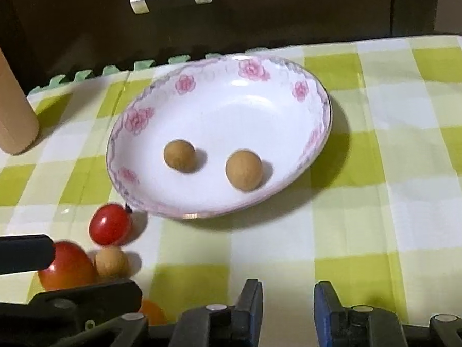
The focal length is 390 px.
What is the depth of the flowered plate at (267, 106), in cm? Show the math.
Real size ~ 18.1 cm
Edge pixels: (107, 170), (329, 100)
Apparent size = sqrt((329 - 107)**2 + (170 - 100)**2) = 233 px
Depth = focal length * real size / apparent size = 390 * 18.1 / 233 = 30.3 cm
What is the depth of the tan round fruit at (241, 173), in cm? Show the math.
Real size ~ 2.6 cm
Edge pixels: (231, 184), (258, 157)
Apparent size = sqrt((258 - 231)**2 + (184 - 157)**2) = 38 px
Depth = focal length * real size / apparent size = 390 * 2.6 / 38 = 26.7 cm
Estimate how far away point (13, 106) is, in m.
0.315
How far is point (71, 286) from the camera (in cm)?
22.4
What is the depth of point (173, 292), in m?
0.246
